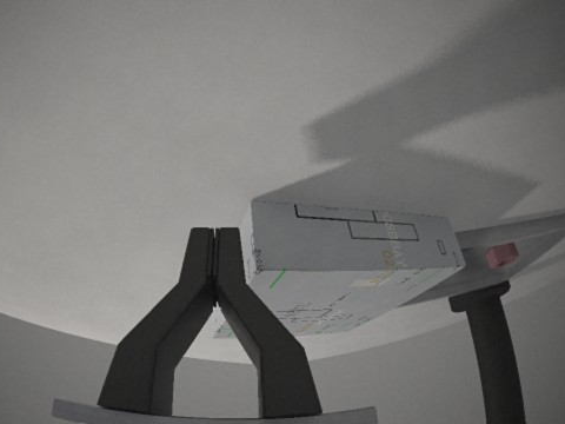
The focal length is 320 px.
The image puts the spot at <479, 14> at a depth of 70 millimetres.
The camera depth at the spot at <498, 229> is 199 millimetres.
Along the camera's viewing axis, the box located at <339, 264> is 131 millimetres out.
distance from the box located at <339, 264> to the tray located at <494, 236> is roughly 146 millimetres
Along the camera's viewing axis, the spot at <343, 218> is 146 millimetres out.
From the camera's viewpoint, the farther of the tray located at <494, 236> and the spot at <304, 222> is the tray located at <494, 236>.
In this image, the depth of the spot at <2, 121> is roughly 75 millimetres.
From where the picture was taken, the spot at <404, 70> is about 88 millimetres away.
